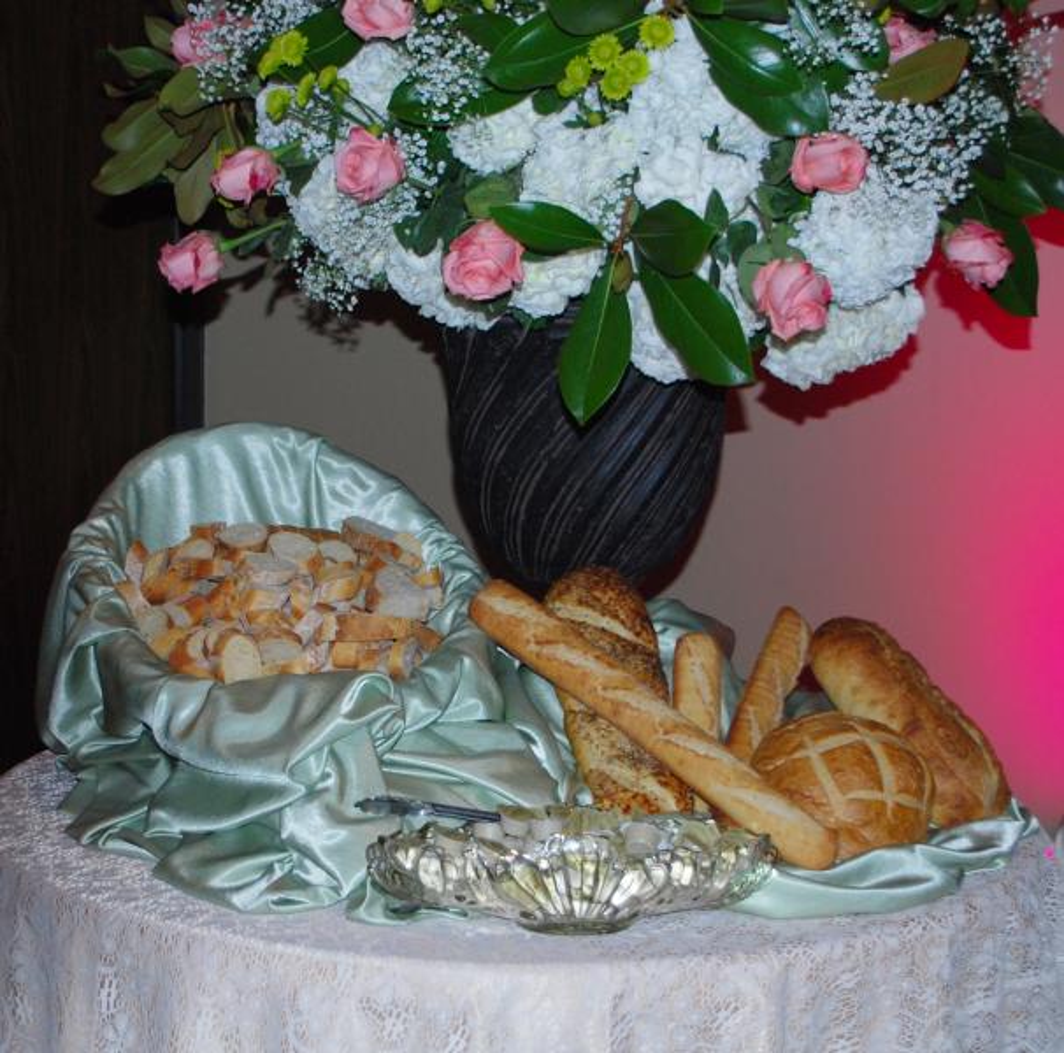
- The dark ceramic vase nearer to the lens than the silver footed bowl at pixel (571,866)?
(A) No
(B) Yes
- A
- Would you say pixel (229,699) sits under 5 m away from the camera?
(A) Yes
(B) No
- A
- Find the depth of pixel (634,506).
(A) 1.0 m
(B) 1.6 m
(C) 2.6 m
(D) 4.0 m
- C
- Can you tell how far the long crusty bread loaf at pixel (648,722) is from the camera?
(A) 4.6 m
(B) 3.2 m
(C) 2.3 m
- C
- What distance separates pixel (422,611) from the camera?
(A) 1.3 m
(B) 2.5 m
- B
- What's the z-distance of pixel (288,737) from the camera?
(A) 1.6 m
(B) 1.1 m
(C) 3.1 m
(D) 2.2 m
- D
